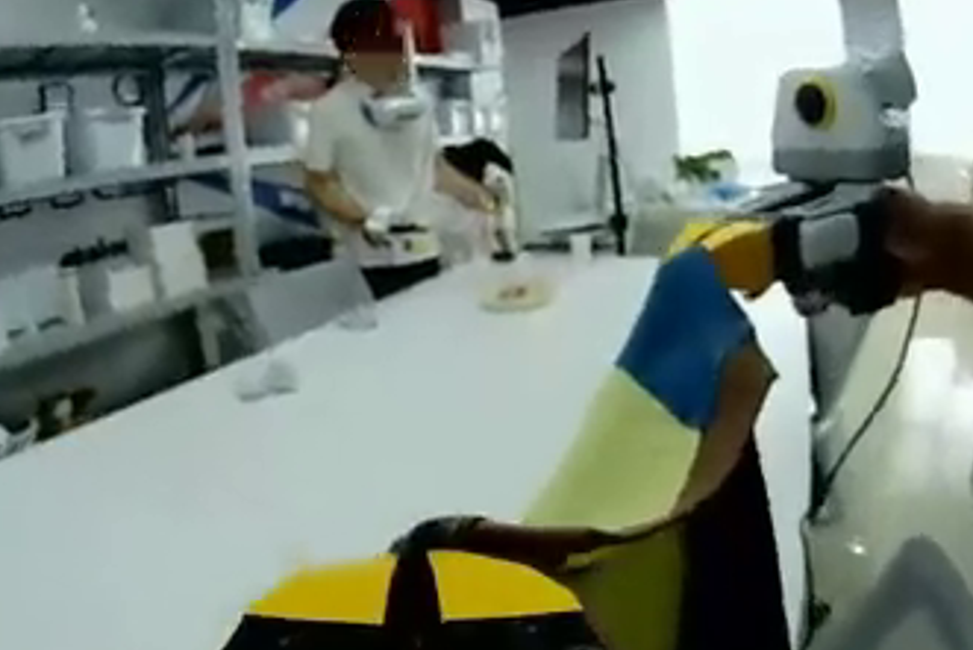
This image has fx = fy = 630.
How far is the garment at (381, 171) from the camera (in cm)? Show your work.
Actual size ~ 38.3 cm
Endpoints: (319, 173), (433, 170)
Size in pixels = sqrt((433 - 319)**2 + (173 - 170)**2) = 114 px
Distance = focal length * actual size / size in pixels = 630 * 38.3 / 114 = 211.7 cm
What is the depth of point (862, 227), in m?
0.24
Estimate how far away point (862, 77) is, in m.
0.24
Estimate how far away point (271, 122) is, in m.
3.19
